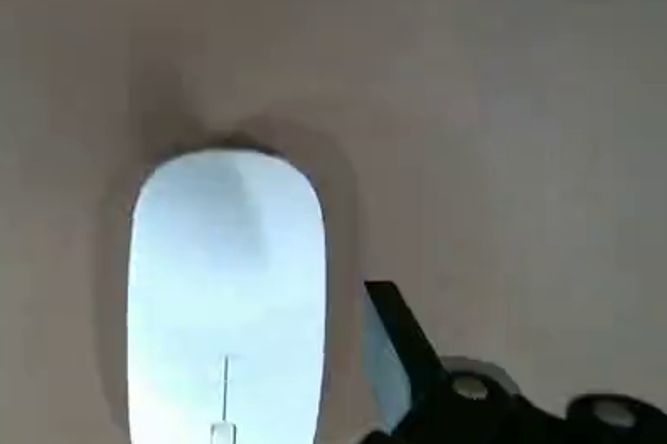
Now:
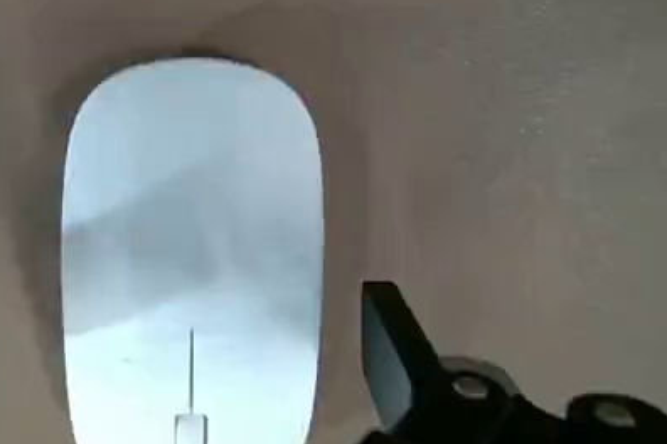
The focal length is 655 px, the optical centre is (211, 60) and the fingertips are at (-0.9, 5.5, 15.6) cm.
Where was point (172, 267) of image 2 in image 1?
[208, 313]
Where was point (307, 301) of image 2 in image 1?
[314, 336]
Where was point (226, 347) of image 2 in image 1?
[252, 370]
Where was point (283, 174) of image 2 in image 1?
[298, 241]
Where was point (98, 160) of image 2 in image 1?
[155, 232]
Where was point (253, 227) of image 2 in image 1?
[273, 281]
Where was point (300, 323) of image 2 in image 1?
[309, 352]
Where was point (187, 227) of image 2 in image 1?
[221, 282]
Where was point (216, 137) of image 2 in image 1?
[245, 212]
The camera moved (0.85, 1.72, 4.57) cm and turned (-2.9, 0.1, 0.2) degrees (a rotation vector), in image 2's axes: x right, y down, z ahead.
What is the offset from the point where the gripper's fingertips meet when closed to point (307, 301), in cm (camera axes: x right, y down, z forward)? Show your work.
In image 1: (314, 336)
Lens distortion: small
Without the rotation = (314, 336) rotated by (2.9, -0.1, -0.2) degrees = (312, 297)
Parallax in x = 312 − 307 = 5 px, too small to triangulate
Depth ≈ 14.3 cm
Right of the camera = (x − centre x) × depth ÷ focal length = (307 − 211) × 14.3 ÷ 655 = 2.1 cm
Down from the camera = (y − centre y) × depth ÷ focal length = (301 − 60) × 14.3 ÷ 655 = 5.3 cm
Offset = (right, down, depth) − fingertips = (2.1, 5.3, 14.3) − (-0.9, 5.5, 15.6) = (3.0, -0.2, -1.3) cm
Would the fingertips close on that exact spot? maybe
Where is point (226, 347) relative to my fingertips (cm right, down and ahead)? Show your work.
In image 1: (252, 370)
Lens distortion: small
Without the rotation = (252, 370) rotated by (2.9, -0.1, -0.2) degrees = (251, 330)
Parallax in x = 251 − 226 = 25 px
Pixels from centre = 251 − 211 = 40 px
Depth = (focal length × move right − pixels from centre × move ahead) ÷ parallax = (655 × 0.85 − 40 × 4.57) ÷ 25 = (556.75 − 182.8) ÷ 25 = 373.95 ÷ 25 = 15.0 cm
Right of the camera = (x − centre x) × depth ÷ focal length = (226 − 211) × 15.0 ÷ 655 = 0.3 cm
Down from the camera = (y − centre y) × depth ÷ focal length = (347 − 60) × 15.0 ÷ 655 = 6.6 cm
Offset = (right, down, depth) − fingertips = (0.3, 6.6, 15.0) − (-0.9, 5.5, 15.6) = (1.2, 1.1, -0.6) cm
Would the fingertips close on that exact spot? maybe
